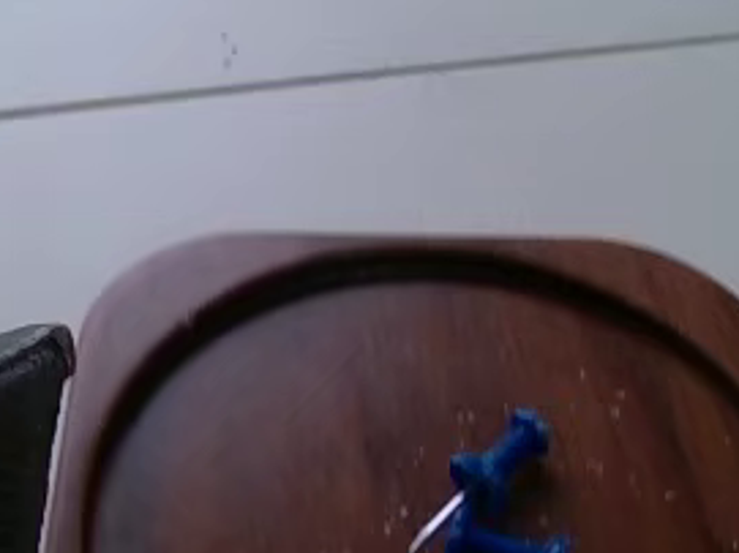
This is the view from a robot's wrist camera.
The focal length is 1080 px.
### How far from the camera would you say the spot at (197, 459) is? I need it in centimeters. Leave out the unit.
16.8

### Verify: the spot at (462, 287) has smaller depth from the camera than the spot at (287, 551).
No.

### Estimate how far from the lens the tray @ (219, 461) is. I need it in centimeters. Leave out the unit.
16.9

### Which is farther away in this picture, the spot at (535, 34) or the spot at (20, 459)?
spot at (535, 34)

